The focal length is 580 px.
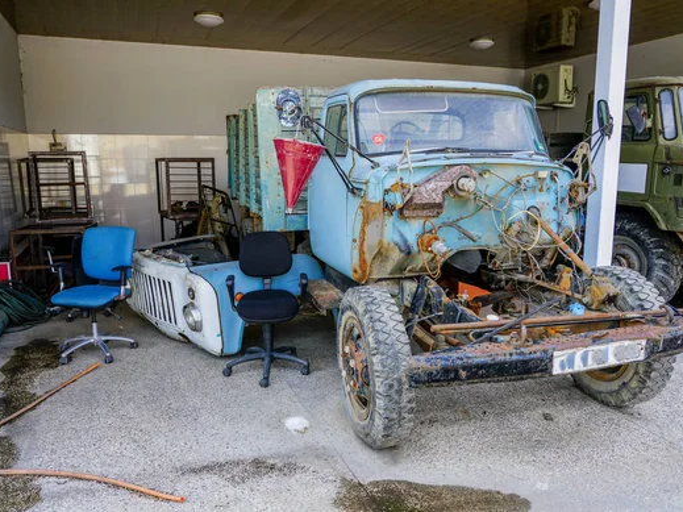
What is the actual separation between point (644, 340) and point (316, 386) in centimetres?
224

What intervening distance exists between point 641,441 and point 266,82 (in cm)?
845

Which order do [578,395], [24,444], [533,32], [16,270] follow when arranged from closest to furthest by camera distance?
1. [24,444]
2. [578,395]
3. [16,270]
4. [533,32]

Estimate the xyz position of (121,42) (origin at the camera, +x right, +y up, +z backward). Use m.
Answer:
(-3.50, 3.40, -9.22)

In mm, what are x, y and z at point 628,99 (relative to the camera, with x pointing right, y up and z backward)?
(2965, 1618, -5948)

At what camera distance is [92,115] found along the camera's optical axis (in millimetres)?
9187

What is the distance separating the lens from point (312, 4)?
7.33 meters

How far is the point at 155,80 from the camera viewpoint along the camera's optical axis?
9.46 m

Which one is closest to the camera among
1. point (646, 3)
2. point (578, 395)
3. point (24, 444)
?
point (24, 444)

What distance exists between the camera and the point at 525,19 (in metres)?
8.25

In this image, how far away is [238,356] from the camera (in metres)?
4.93

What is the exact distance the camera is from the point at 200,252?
6.15 m

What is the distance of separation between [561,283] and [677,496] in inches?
54.9

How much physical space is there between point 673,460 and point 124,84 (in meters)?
8.99

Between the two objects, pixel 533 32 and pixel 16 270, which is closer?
pixel 16 270

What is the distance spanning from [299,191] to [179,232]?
5200 millimetres

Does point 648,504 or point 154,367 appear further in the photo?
point 154,367

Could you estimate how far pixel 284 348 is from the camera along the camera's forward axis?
4714 mm

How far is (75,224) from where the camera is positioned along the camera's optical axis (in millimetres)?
6674

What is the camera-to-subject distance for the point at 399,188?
348 cm

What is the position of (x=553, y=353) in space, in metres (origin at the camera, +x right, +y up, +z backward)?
(1.07, -0.49, -2.91)

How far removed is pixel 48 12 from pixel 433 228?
6628 millimetres

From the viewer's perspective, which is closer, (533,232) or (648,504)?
(648,504)
